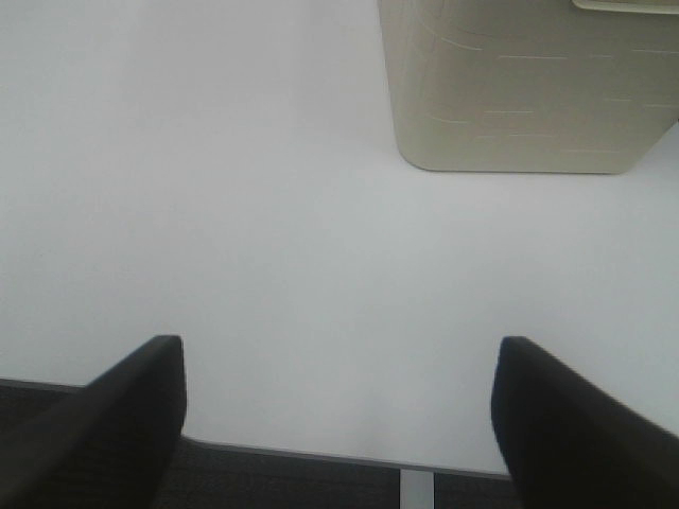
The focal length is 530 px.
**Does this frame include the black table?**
No

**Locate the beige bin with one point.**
519,97

